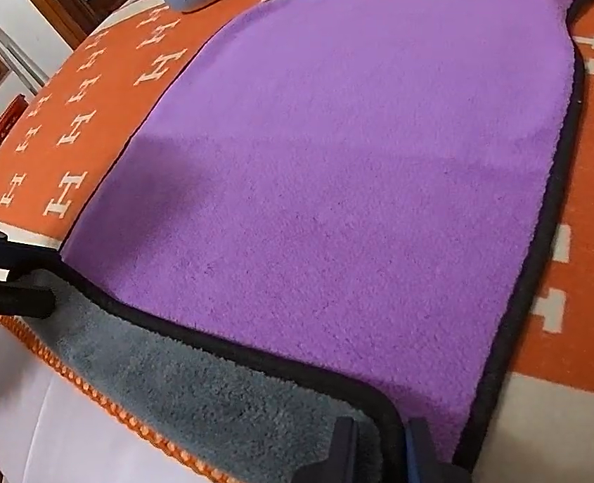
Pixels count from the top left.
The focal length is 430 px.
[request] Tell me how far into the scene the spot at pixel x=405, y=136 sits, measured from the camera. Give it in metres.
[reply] 0.195
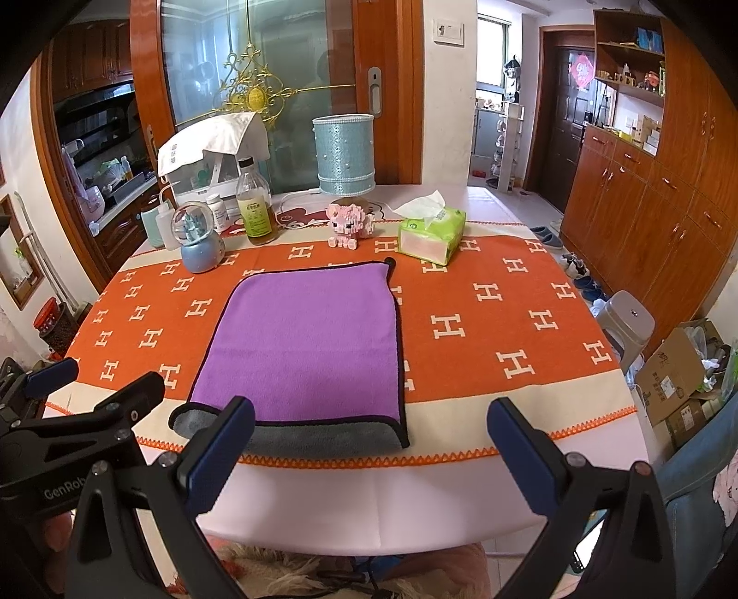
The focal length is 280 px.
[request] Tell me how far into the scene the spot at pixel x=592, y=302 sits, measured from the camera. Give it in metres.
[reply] 1.415
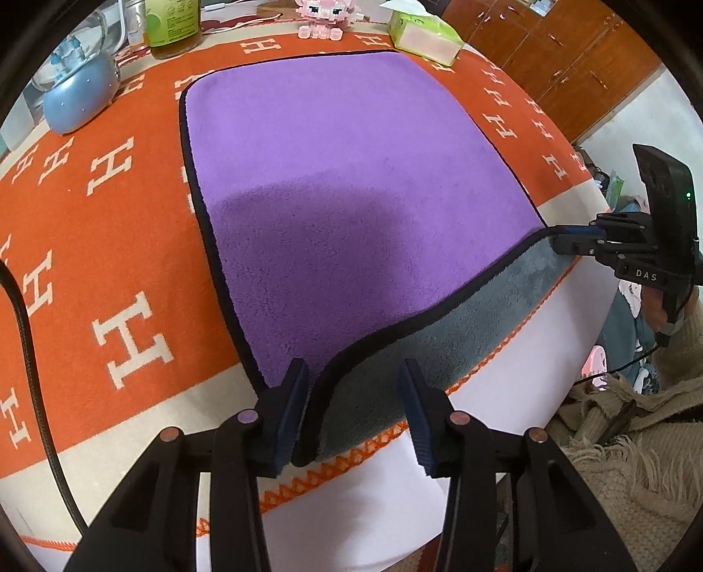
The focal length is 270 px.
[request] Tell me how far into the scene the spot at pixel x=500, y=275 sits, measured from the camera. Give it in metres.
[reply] 0.174
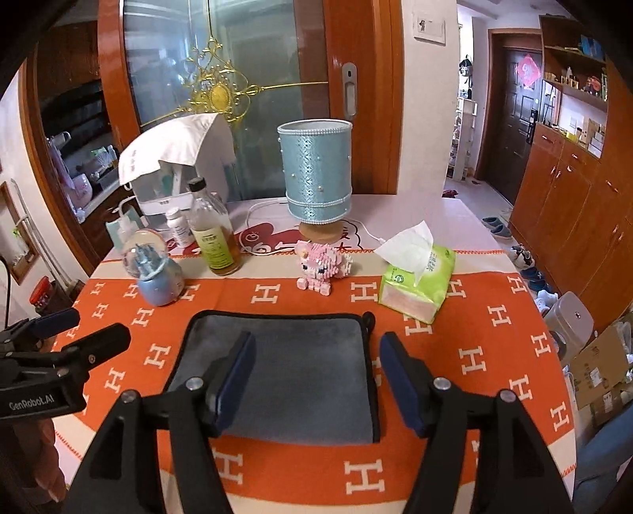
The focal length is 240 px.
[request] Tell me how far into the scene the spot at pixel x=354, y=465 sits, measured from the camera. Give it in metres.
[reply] 0.223
